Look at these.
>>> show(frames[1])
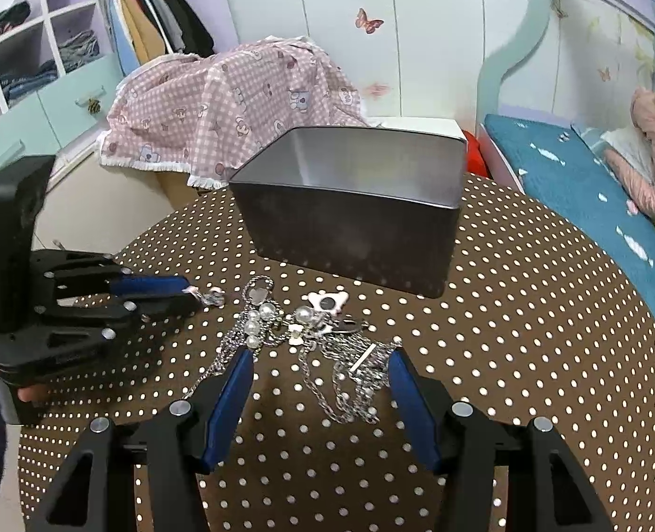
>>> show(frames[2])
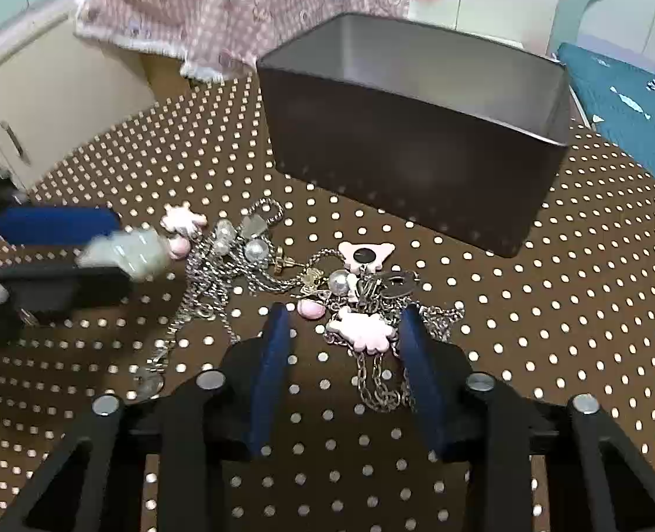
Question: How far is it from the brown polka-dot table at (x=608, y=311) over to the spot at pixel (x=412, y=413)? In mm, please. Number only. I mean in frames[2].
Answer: 109

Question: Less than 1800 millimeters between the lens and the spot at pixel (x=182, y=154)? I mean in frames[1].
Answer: Yes.

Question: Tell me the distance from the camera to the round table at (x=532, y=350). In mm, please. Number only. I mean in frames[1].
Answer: 135

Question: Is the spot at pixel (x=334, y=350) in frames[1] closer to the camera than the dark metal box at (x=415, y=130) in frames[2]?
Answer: No.

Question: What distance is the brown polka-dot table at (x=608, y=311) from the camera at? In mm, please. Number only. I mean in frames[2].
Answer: 136

